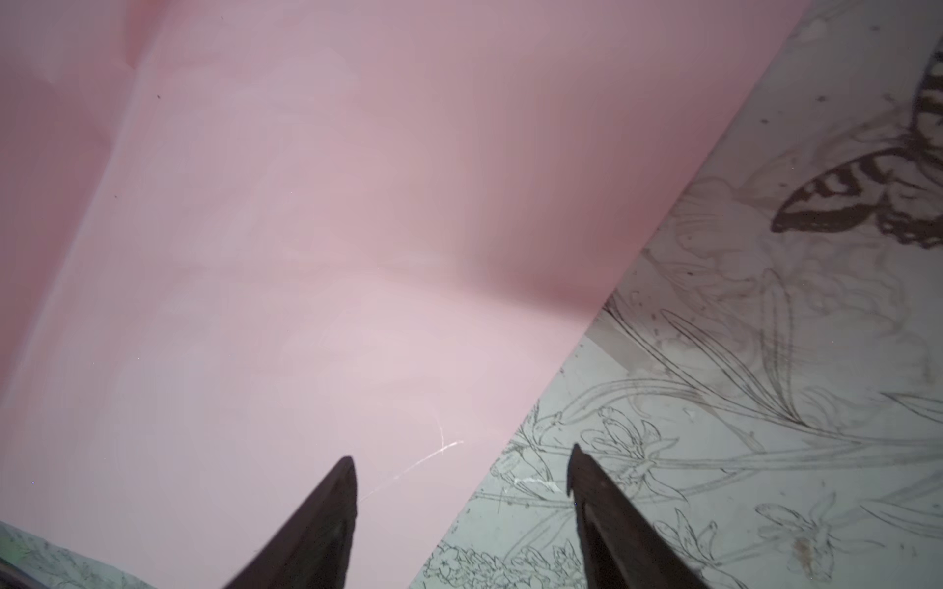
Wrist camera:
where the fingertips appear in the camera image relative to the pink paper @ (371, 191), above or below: below
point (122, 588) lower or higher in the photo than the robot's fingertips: lower
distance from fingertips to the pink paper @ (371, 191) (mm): 126
